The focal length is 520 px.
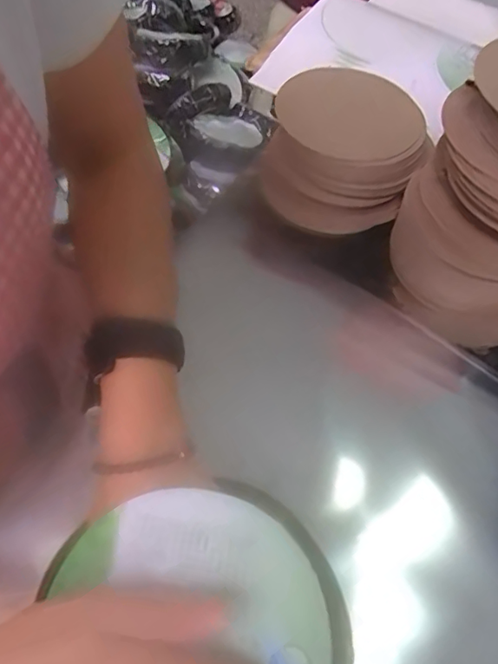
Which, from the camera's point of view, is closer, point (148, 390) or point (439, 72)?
point (148, 390)

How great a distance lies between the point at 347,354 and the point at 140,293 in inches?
9.28

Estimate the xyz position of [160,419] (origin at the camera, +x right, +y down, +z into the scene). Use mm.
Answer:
(-54, 53, 316)

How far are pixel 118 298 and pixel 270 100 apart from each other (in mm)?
1141

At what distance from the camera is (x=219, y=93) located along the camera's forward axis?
3.720 ft

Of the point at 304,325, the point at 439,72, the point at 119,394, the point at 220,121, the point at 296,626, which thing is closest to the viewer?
the point at 296,626

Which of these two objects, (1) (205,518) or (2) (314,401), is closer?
(1) (205,518)

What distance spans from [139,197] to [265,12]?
6.416 ft

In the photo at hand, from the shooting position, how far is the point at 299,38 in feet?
2.019

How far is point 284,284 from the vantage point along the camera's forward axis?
50.9 cm

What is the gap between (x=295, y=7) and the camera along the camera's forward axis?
42.55 inches

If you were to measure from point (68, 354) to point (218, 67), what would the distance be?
3.760 feet

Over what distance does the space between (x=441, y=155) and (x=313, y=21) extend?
339 mm

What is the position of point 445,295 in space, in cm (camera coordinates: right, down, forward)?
(16.9, -3.2, 44.3)

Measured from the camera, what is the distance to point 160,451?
30.9cm

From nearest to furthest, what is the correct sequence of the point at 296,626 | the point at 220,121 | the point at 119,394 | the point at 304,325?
the point at 296,626
the point at 119,394
the point at 304,325
the point at 220,121

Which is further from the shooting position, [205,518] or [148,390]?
[148,390]

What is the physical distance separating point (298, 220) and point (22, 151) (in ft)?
1.057

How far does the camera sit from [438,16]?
0.758m

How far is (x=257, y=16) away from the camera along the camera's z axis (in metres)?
1.918

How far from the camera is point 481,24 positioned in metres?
0.738

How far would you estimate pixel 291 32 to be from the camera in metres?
0.619

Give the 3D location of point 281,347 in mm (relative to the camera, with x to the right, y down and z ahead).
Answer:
(32, 15, 508)
